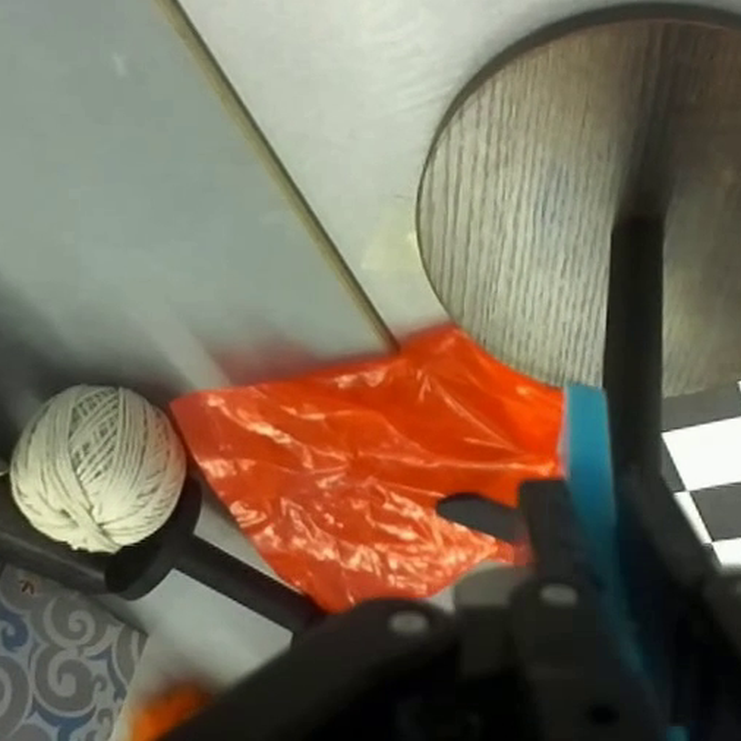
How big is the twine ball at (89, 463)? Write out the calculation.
True size ≈ 7.7 cm
Edge pixels: (22, 432), (175, 503)
Apparent size = sqrt((175 - 22)^2 + (503 - 432)^2) = 169 px
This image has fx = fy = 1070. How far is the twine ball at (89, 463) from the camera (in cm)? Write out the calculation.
Depth = focal length * true size / apparent size = 1070 * 7.7 / 169 = 48.8 cm
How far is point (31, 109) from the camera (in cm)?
42.9
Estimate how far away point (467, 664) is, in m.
0.12
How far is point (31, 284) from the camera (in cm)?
49.7
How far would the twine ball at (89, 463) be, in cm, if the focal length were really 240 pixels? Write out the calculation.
Depth = focal length * true size / apparent size = 240 * 7.7 / 169 = 10.9 cm
